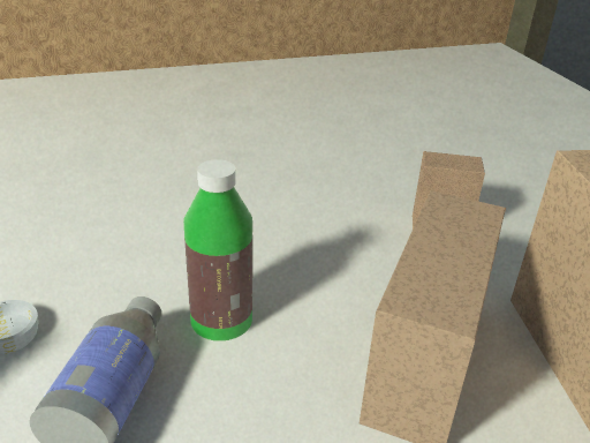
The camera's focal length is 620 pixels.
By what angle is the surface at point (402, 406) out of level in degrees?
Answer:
90
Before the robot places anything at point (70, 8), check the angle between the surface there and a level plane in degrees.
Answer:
90
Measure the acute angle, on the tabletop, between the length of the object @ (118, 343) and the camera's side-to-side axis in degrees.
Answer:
78
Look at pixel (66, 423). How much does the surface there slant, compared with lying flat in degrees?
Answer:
90
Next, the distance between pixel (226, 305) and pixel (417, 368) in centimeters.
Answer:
17.9
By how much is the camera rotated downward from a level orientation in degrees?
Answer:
34
